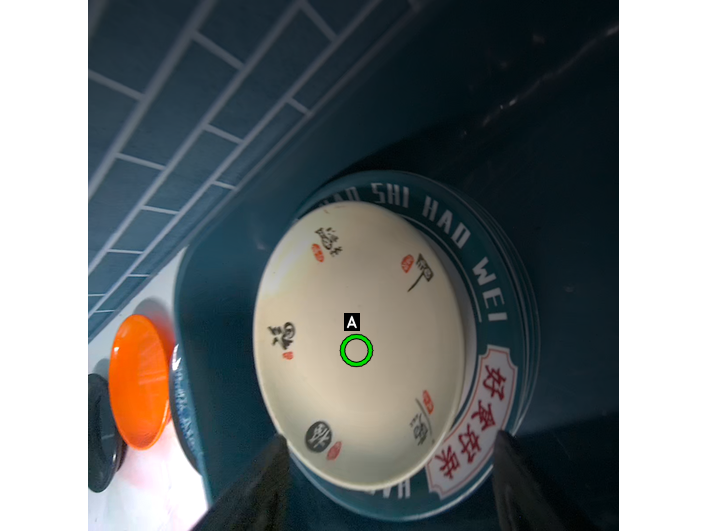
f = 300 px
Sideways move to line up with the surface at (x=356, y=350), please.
0.6 in left.
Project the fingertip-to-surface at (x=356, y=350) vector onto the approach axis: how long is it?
3.3 in.
